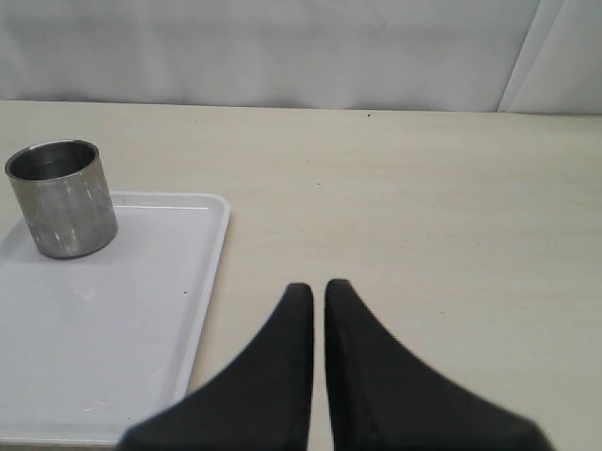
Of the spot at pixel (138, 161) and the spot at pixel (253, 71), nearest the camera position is the spot at pixel (138, 161).
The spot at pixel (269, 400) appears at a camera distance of 66 millimetres.
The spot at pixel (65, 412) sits 291 millimetres from the camera.
